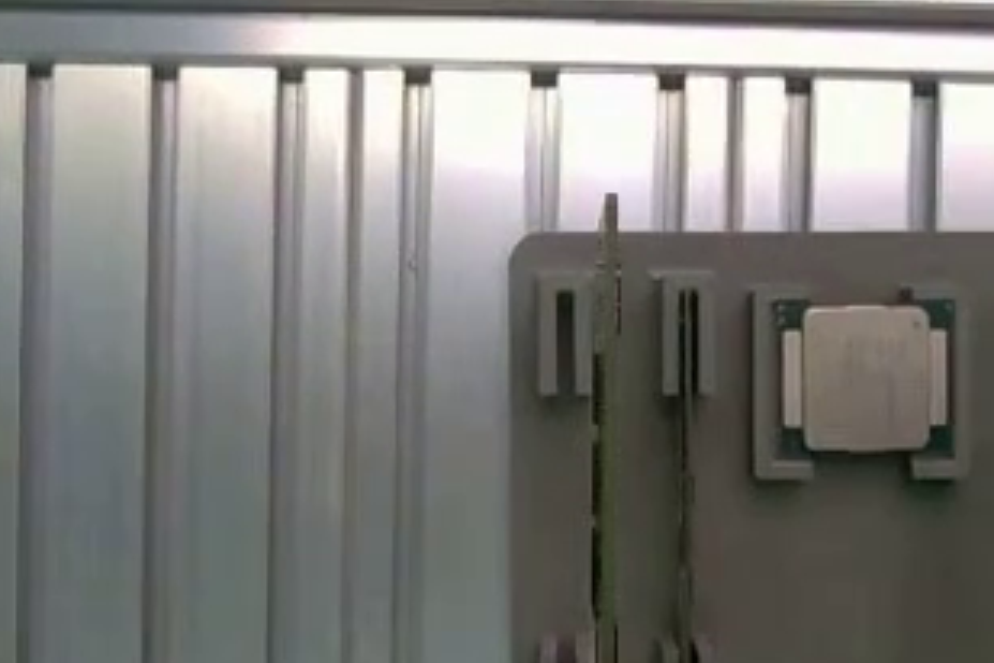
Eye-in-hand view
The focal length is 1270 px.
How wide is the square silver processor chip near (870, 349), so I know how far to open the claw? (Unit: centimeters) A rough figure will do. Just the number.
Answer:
4
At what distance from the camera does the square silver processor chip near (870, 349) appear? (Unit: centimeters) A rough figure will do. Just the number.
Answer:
38
